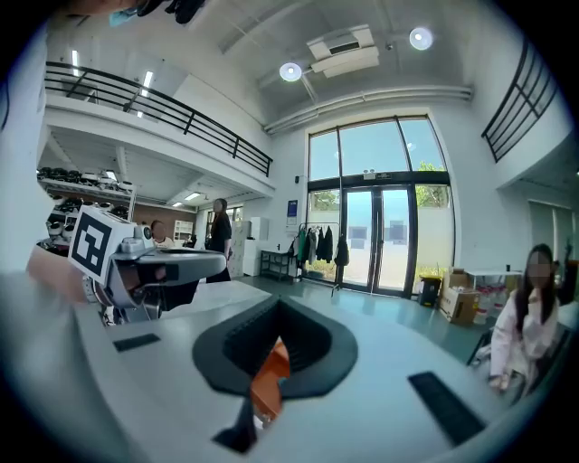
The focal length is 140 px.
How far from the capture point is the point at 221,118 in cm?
261.8

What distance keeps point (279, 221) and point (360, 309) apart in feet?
9.271

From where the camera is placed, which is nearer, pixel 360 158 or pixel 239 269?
pixel 360 158

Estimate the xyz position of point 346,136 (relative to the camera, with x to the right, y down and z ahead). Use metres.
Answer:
(1.722, -2.633, 3.120)

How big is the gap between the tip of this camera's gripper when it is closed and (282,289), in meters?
2.938

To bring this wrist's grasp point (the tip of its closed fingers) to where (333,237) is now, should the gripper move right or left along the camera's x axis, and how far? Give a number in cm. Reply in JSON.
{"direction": "right", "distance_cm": 119.6}

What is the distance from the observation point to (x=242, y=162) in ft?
10.928

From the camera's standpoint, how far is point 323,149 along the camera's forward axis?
11.432 feet

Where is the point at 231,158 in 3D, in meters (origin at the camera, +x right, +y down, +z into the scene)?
(-1.186, -1.666, 2.794)

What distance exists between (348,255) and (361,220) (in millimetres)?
888

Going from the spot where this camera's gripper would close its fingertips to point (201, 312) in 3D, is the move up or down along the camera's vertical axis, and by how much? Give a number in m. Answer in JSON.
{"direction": "down", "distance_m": 0.305}

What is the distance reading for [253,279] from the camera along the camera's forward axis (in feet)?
10.800

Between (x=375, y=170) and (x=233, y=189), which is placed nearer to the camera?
(x=375, y=170)

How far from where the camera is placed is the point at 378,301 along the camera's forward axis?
2.186m

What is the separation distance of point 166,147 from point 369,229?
4324 mm

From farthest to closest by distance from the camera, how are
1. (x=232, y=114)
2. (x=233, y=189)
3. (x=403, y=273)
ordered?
(x=233, y=189)
(x=232, y=114)
(x=403, y=273)

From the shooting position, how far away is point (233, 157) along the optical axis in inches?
119.38

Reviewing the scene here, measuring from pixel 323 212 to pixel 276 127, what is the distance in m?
3.104

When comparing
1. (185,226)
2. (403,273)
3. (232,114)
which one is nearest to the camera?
(403,273)

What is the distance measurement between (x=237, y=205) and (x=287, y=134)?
10.188 feet

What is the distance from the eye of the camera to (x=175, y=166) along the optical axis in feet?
8.499

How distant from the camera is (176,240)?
17.144 ft

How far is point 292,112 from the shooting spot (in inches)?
141.70

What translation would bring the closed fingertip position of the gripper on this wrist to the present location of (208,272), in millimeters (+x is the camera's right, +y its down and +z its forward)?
(-81, -5, 41)

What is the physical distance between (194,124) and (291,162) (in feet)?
8.653

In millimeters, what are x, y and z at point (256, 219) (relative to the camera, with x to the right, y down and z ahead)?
(-781, -363, 3922)
